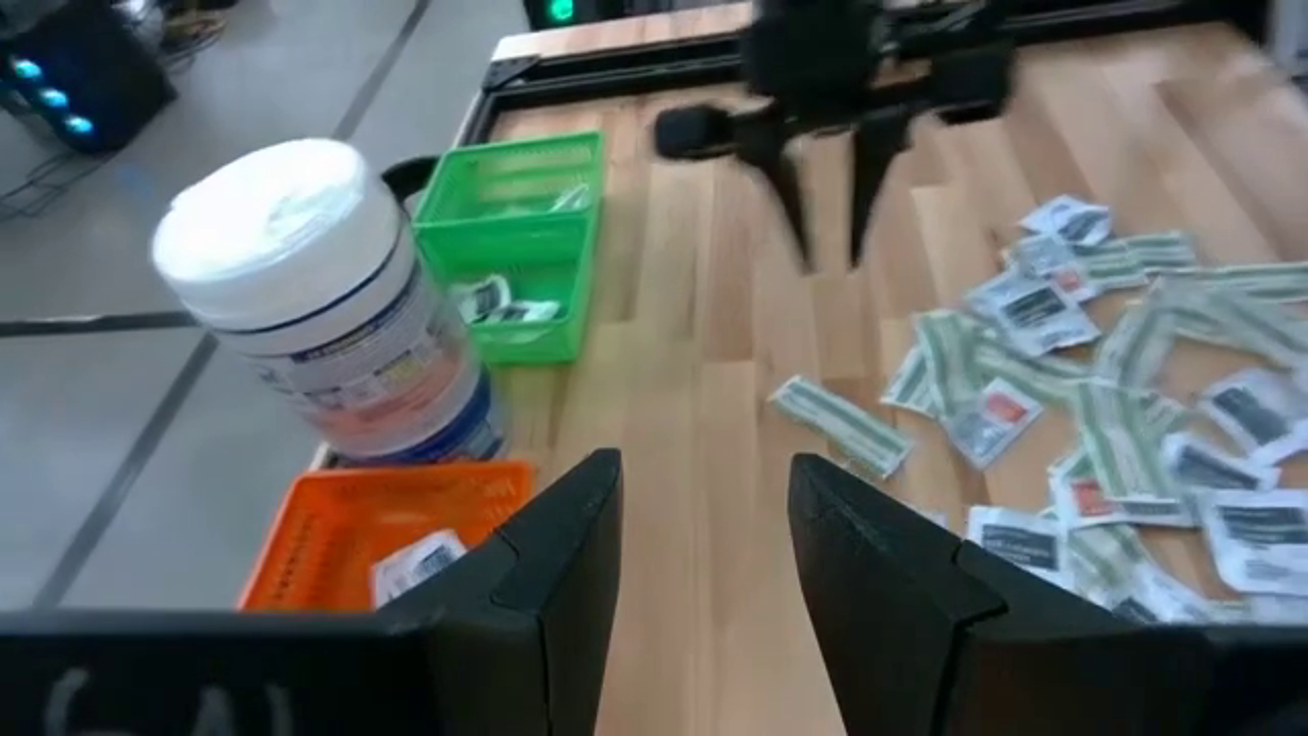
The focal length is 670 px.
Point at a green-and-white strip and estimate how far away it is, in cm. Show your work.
Location: (869, 440)
Endpoints: (781, 388), (902, 461)
Apparent span = √((902 − 781)² + (461 − 388)²) = 141 px
Actual span ≈ 9.1 cm
Distance from the camera = focal length × actual span / apparent span = 670 × 9.1 / 141 = 43.2 cm
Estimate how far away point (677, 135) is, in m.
0.38
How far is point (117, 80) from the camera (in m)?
3.05
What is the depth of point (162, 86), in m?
3.23
